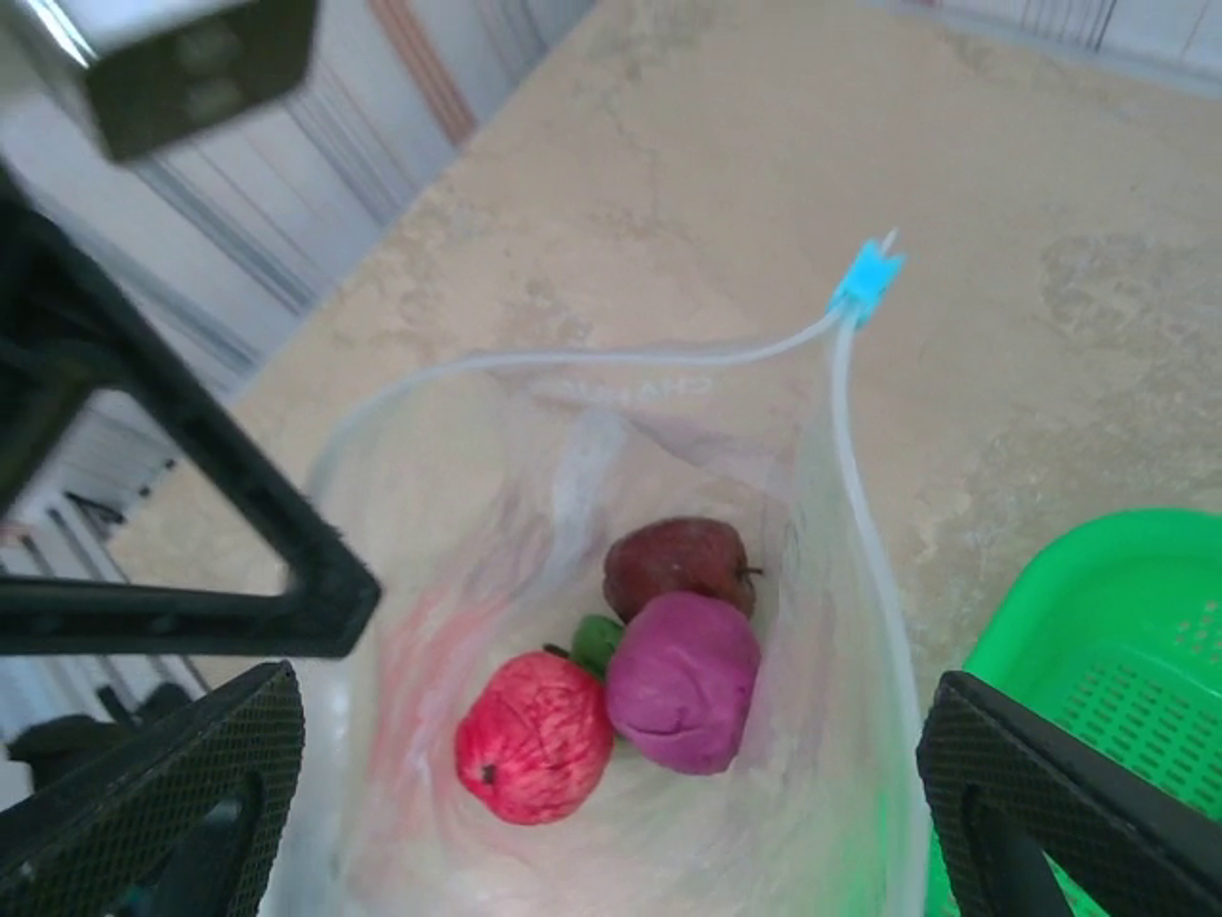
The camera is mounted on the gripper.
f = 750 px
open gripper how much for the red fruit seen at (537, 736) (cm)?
6.6

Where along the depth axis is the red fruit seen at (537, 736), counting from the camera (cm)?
33.2

